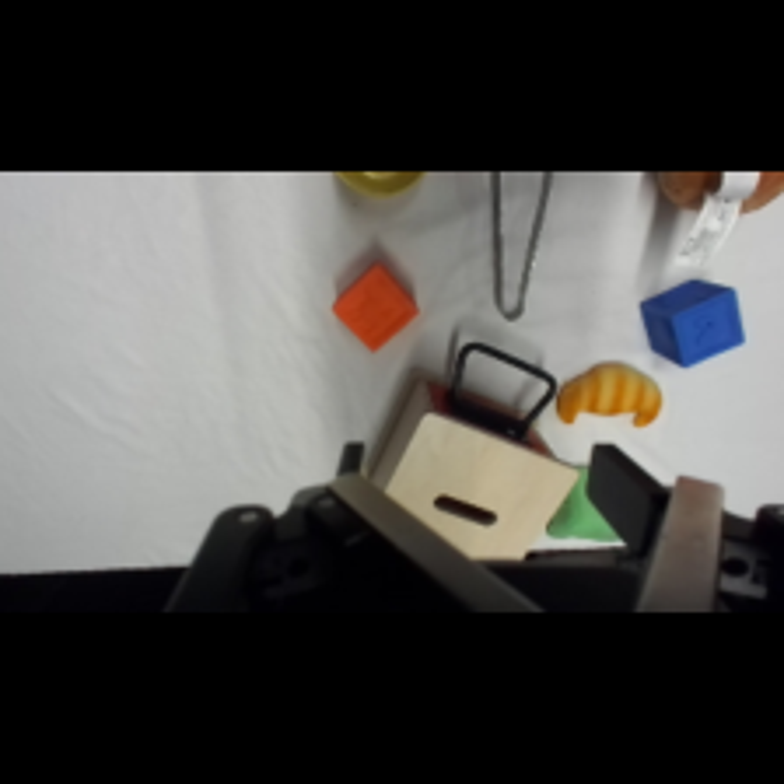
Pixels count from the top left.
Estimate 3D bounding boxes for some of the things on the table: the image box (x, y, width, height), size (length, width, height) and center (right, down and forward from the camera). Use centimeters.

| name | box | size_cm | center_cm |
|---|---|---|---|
| blue cube | [640, 280, 106, 88] | [6.5, 6.5, 5.2] | [28.4, -6.9, 41.0] |
| toy croissant | [556, 364, 106, 63] | [10.4, 6.5, 2.6] | [23.4, 0.3, 45.3] |

